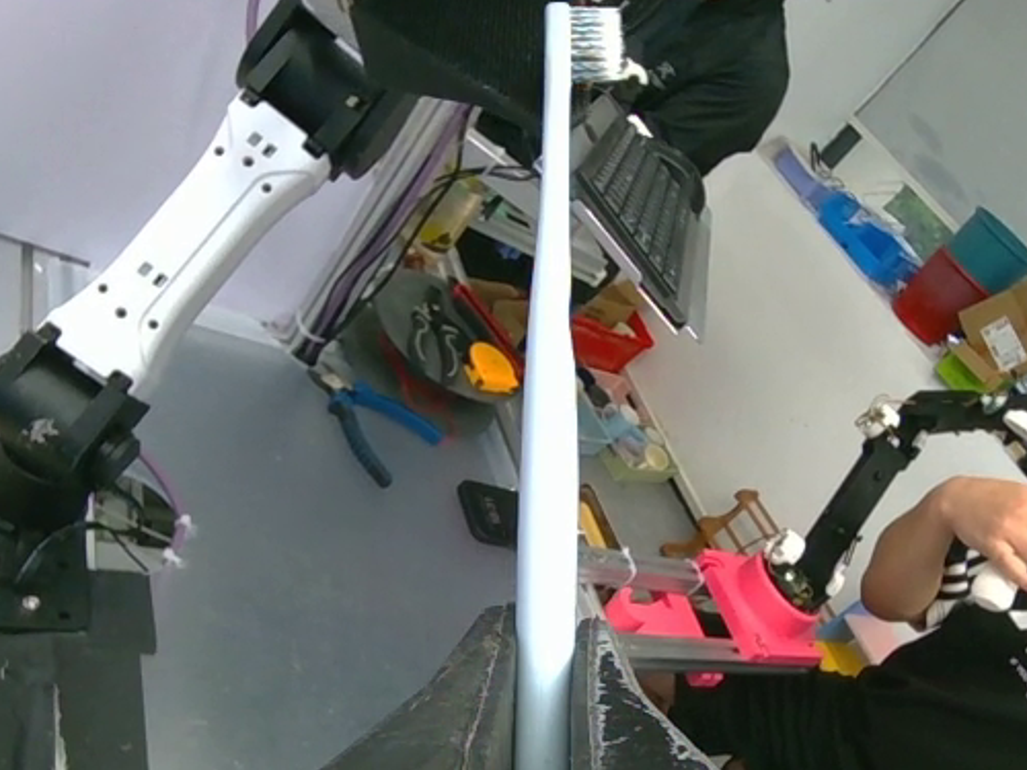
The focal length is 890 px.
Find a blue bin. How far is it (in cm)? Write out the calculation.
Pixel: (986, 247)
Edges: (963, 226), (1017, 280)
Apparent size = √((1017 - 963)² + (280 - 226)²) = 76 px
True size ≈ 22.0 cm
Depth = focal length × true size / apparent size = 890 × 22.0 / 76 = 257.6 cm
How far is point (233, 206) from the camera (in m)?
0.538
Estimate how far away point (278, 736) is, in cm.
61.5
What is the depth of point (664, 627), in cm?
100.3
